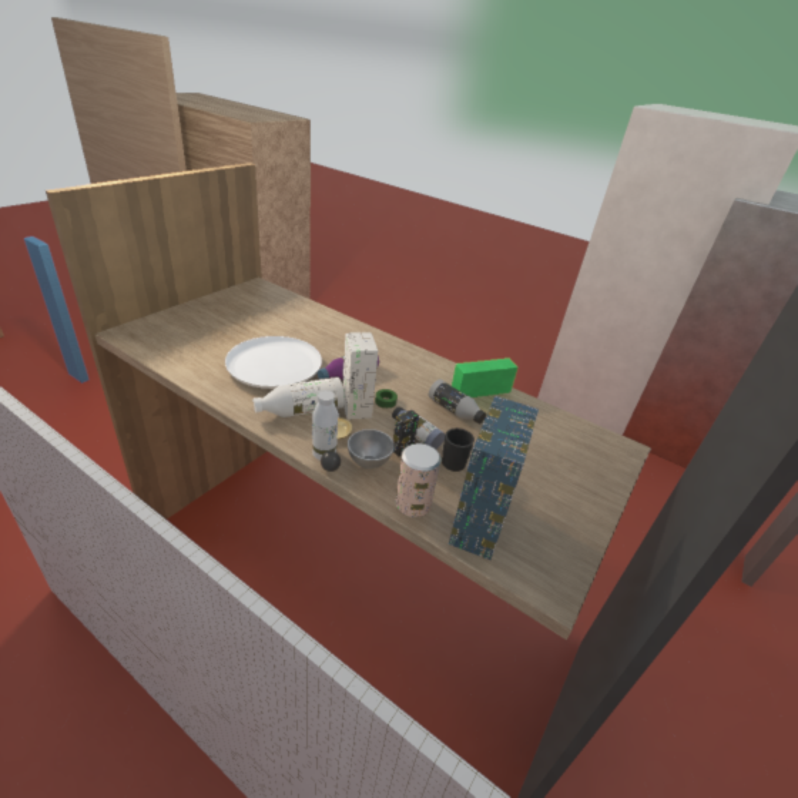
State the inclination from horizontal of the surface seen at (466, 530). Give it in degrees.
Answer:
90°
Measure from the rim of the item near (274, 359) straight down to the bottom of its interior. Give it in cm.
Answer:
2 cm
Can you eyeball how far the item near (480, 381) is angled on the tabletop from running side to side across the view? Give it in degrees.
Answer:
20°
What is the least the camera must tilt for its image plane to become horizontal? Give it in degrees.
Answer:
54°
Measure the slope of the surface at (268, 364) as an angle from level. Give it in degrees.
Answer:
0°
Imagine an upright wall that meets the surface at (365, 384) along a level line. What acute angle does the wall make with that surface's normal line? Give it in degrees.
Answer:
90°
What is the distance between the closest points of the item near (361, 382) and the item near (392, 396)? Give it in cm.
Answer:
2 cm
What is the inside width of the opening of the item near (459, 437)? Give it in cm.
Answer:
5 cm
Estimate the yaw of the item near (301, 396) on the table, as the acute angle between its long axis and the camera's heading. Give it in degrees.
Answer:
63°
